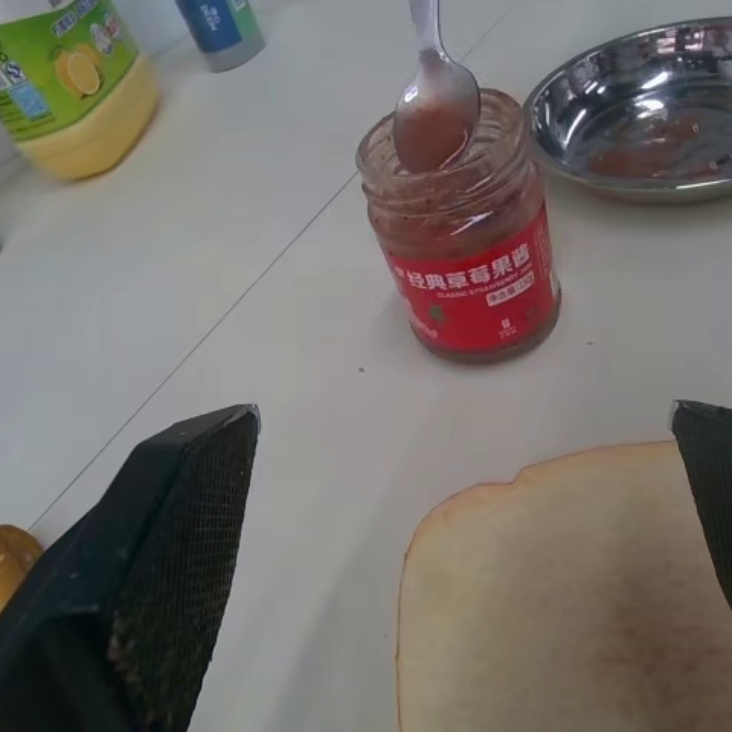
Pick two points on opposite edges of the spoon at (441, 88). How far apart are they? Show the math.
Actual size ~ 2.1 cm
Opposite edges: (409, 84), (478, 93)
Size in the image = sqrt((478 - 409)**2 + (93 - 84)**2) = 70 px
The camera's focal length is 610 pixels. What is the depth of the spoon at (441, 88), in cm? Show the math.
Distance = focal length * actual size / size in the image = 610 * 2.1 / 70 = 18.3 cm
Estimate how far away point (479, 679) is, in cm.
13.8
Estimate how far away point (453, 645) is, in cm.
14.4
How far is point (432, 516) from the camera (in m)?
0.169
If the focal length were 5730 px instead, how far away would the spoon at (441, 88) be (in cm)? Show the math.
Distance = focal length * actual size / size in the image = 5730 * 2.1 / 70 = 171.9 cm
